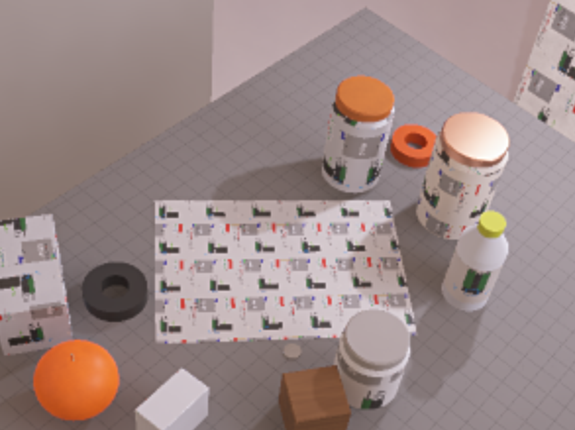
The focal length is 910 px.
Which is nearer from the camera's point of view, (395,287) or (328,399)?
(328,399)

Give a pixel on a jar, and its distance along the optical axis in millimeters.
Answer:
(462,173), 1061 millimeters

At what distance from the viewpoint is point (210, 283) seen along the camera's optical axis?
1.08 metres

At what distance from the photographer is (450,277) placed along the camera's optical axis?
3.496 ft

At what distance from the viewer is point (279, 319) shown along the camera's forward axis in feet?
3.45

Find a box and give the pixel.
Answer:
(26, 283)

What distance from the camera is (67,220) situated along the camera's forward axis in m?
1.12

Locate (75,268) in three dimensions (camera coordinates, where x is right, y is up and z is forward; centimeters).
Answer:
(-24.0, -6.2, 107.6)

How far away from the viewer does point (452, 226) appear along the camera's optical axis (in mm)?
1129

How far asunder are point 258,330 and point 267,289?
6.0cm

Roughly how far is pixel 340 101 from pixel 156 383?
15.45 inches

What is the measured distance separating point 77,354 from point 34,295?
0.280 feet

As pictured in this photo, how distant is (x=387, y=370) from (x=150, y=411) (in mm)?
239

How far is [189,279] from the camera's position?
42.44 inches

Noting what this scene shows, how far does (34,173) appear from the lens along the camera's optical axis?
5.363 feet

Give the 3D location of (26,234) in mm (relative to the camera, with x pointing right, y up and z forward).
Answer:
(-275, -22, 1008)

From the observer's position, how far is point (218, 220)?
114.1cm
